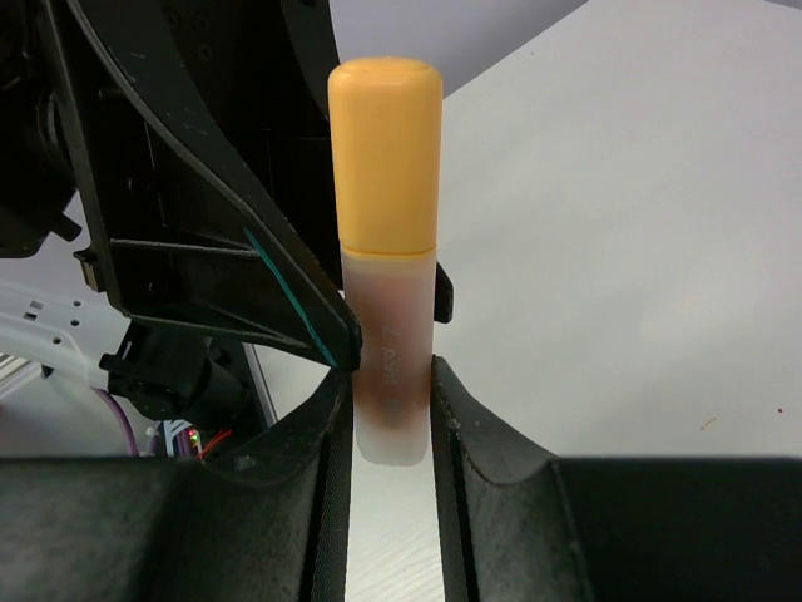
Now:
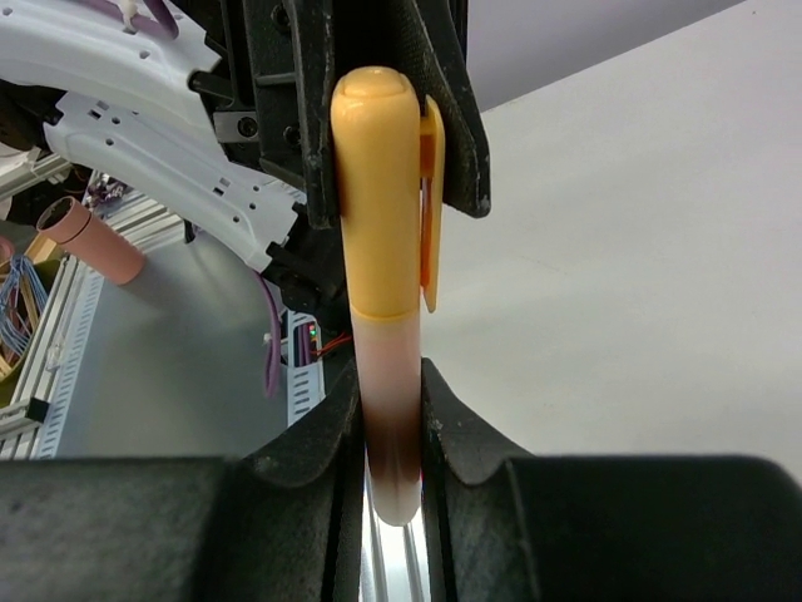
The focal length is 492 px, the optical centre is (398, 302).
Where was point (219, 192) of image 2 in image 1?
[32, 316]
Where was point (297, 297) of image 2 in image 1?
[152, 405]
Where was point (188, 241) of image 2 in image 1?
[45, 377]
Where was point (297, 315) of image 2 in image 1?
[172, 424]
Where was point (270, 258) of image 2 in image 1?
[106, 372]
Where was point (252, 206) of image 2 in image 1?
[74, 322]
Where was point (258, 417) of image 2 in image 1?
hidden
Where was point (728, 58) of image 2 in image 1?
[521, 92]
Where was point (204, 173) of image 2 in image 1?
[11, 301]
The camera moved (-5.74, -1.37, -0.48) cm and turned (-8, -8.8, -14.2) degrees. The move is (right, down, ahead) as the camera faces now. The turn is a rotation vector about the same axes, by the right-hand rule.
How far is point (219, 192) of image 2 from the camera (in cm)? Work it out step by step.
In image 1: (32, 316)
Lens distortion: small
Without the rotation = (32, 316) rotated by (8, 8.8, 14.2) degrees = (148, 175)
Shift in x = 148 - 219 = -71 px
Pixels from centre = 148 - 398 = -250 px
Depth = (focal length * move right - pixels from centre * move ahead) / shift = (492 * (-5.74) - (-250) * (-0.48)) / (-71) = (-2824.08 - 120) / (-71) = -2944.08 / (-71) = 41.5 cm
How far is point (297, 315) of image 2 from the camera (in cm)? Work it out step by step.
In image 1: (172, 424)
Lens distortion: small
Without the rotation = (172, 424) rotated by (8, 8.8, 14.2) degrees = (248, 303)
Shift in x = 248 - 297 = -49 px
Pixels from centre = 248 - 398 = -150 px
Depth = (focal length * move right - pixels from centre * move ahead) / shift = (492 * (-5.74) - (-150) * (-0.48)) / (-49) = (-2824.08 - 72) / (-49) = -2896.08 / (-49) = 59.1 cm
